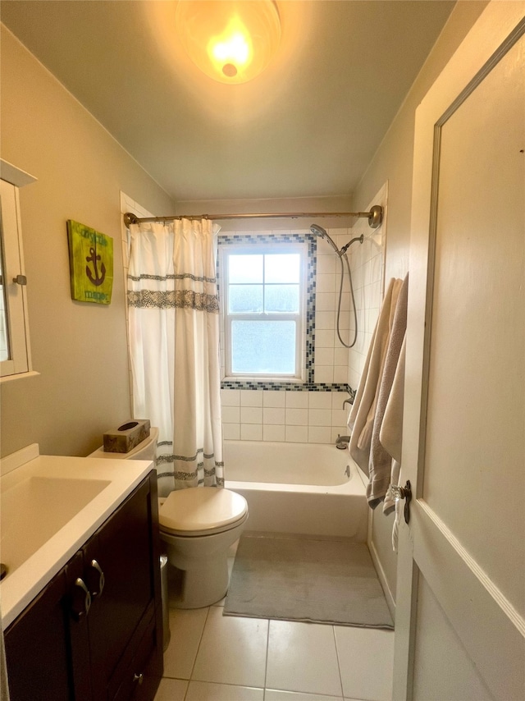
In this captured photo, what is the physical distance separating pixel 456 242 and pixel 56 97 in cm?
160

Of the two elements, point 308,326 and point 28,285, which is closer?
point 28,285

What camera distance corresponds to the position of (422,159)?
794mm

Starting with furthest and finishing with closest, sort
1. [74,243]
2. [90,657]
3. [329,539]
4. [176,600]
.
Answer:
[329,539]
[176,600]
[74,243]
[90,657]

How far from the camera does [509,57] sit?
491 mm

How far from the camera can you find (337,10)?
94 centimetres

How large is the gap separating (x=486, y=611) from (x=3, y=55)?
77.9 inches

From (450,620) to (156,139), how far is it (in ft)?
7.32

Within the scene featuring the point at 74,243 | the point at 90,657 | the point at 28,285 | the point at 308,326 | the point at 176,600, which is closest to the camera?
the point at 90,657

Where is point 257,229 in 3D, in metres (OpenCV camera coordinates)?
(-0.05, -1.04, 2.52)

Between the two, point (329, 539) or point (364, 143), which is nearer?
point (364, 143)

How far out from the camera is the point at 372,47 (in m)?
1.08

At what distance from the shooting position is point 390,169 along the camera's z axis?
1.53 m

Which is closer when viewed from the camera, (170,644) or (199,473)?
(170,644)

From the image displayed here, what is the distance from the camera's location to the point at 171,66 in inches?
44.9

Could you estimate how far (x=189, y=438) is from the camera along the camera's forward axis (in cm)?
177

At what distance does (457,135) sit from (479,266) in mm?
317

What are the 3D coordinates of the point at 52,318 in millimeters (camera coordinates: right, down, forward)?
(-859, -129, 1196)

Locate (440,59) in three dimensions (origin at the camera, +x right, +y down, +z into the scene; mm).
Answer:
(635, -1039, 1047)

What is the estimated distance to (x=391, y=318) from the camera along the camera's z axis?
1.27 meters

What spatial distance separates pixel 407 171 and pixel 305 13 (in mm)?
690

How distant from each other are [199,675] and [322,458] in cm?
160

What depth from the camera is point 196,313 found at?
1.76 meters
